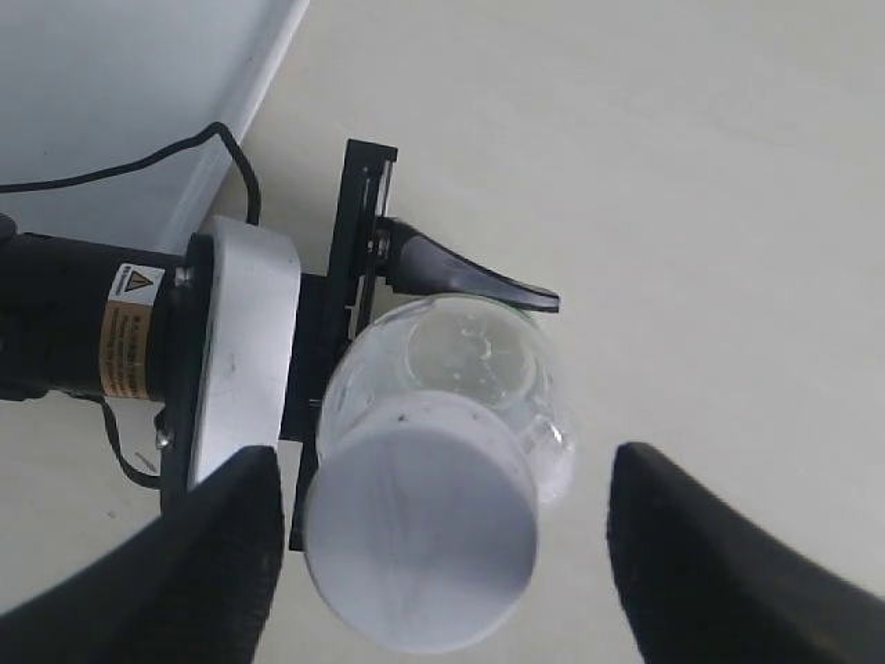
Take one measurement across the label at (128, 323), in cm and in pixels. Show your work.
Real size ≈ 4.7 cm
Edges: (120, 396), (136, 265)
Size in the image = √((136 - 120)² + (396 - 265)²) = 132 px
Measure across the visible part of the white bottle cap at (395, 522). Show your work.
Real size ≈ 3.7 cm
Edges: (306, 522), (535, 522)
Size in the image = 535 - 306 = 229 px
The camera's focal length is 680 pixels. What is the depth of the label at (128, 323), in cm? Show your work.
Depth = focal length · real size / size in the image = 680 · 4.7 / 132 = 24.2 cm
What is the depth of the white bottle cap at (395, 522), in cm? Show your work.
Depth = focal length · real size / size in the image = 680 · 3.7 / 229 = 11.0 cm
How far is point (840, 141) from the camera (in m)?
0.330
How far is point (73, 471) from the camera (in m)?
0.350
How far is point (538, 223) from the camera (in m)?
0.337
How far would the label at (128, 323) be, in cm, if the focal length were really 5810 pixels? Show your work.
Depth = focal length · real size / size in the image = 5810 · 4.7 / 132 = 206.9 cm
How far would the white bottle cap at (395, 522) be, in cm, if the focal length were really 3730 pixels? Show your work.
Depth = focal length · real size / size in the image = 3730 · 3.7 / 229 = 60.3 cm
